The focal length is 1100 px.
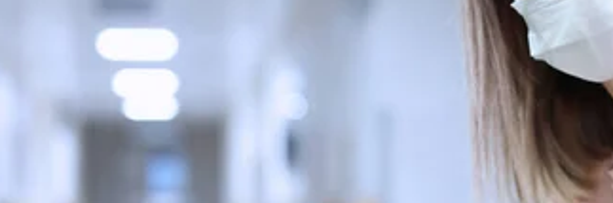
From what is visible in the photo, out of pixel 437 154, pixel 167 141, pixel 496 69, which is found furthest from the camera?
pixel 167 141

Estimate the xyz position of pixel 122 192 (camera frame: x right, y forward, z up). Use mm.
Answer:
(-2947, 18066, -1461)

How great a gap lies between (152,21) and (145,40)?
963mm

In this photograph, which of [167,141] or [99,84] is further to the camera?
[167,141]

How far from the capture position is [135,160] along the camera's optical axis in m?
18.3

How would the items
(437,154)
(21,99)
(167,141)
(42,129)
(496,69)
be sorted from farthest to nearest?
(167,141), (42,129), (21,99), (437,154), (496,69)

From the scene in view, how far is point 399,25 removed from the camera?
398 centimetres

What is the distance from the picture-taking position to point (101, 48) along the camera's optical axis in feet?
27.1

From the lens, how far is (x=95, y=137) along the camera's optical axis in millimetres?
18186

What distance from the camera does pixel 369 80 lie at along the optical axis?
4.50 meters

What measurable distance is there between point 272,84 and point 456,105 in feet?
15.1

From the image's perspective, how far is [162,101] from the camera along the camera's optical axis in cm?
1338

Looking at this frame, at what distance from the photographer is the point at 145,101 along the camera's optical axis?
1338 cm

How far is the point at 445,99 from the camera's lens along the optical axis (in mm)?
3968

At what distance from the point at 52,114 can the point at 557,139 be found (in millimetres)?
12263

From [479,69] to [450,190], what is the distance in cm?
296

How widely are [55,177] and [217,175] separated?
16.9ft

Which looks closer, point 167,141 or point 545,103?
point 545,103

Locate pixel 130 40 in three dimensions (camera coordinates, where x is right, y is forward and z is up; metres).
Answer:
(-1.24, 7.88, 0.43)

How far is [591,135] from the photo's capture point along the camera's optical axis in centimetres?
106

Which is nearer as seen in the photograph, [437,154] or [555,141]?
[555,141]

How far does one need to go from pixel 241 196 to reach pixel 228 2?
6.31 m

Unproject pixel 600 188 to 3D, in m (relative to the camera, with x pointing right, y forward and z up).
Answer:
(0.28, 1.03, -0.08)
